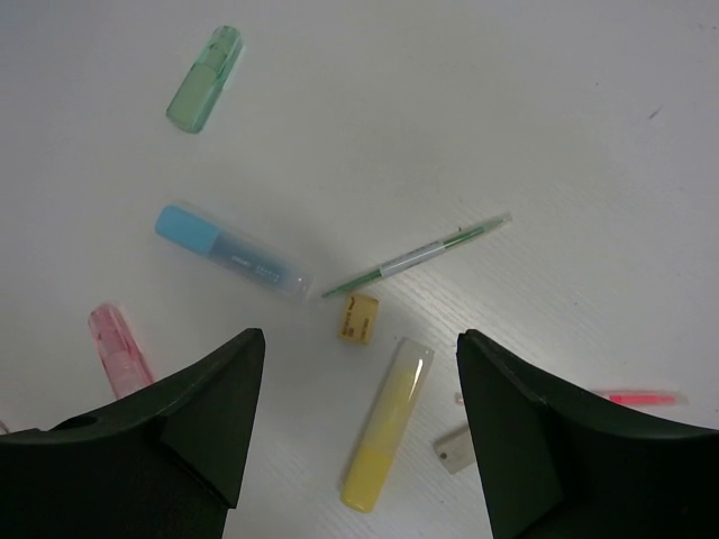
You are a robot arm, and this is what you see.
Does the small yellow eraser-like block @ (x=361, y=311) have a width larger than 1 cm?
Yes.
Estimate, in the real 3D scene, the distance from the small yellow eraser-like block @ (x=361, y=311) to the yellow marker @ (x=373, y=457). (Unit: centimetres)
About 10 cm.
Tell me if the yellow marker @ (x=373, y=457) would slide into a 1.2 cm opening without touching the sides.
No.
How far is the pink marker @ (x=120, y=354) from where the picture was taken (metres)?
0.32 m.
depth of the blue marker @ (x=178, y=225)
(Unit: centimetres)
31 cm, roughly.
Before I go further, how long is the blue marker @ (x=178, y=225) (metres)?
About 0.12 m.
